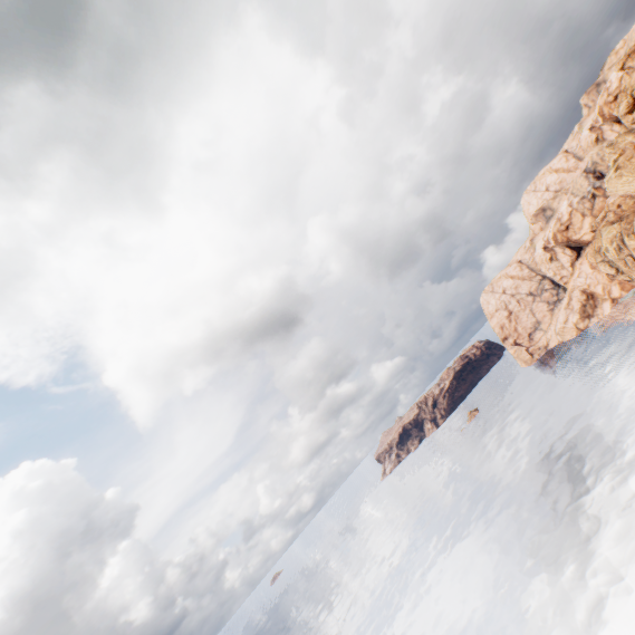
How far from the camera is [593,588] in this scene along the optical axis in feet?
127

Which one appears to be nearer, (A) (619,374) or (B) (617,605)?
(B) (617,605)

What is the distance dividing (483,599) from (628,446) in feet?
97.8

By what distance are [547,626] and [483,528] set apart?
95.2 ft

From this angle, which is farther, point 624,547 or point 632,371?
point 632,371

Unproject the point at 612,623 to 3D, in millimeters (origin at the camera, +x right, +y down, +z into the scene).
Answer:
(27480, 28600, 34079)

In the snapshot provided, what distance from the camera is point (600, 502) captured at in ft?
155

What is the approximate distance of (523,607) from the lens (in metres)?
44.6

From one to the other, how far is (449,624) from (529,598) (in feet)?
53.9

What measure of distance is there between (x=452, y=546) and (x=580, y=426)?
3409 cm

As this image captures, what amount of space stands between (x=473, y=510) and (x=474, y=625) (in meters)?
29.6

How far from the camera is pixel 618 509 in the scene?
4379 centimetres

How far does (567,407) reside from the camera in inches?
2990

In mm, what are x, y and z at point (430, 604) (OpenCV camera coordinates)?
(19776, 50662, 63459)

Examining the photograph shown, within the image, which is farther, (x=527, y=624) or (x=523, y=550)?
(x=523, y=550)

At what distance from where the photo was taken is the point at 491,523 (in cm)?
6639

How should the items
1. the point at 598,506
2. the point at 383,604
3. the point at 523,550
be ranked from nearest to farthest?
the point at 598,506
the point at 523,550
the point at 383,604

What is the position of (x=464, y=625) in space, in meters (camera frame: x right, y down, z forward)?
(20.91, 43.95, 51.39)

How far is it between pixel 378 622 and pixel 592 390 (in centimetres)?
6486

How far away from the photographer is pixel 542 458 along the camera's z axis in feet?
225

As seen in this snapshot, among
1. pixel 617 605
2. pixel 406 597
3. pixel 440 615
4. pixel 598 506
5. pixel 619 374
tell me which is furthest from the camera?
pixel 406 597

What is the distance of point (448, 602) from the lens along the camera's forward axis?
5936 cm

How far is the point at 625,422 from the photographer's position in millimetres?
55571
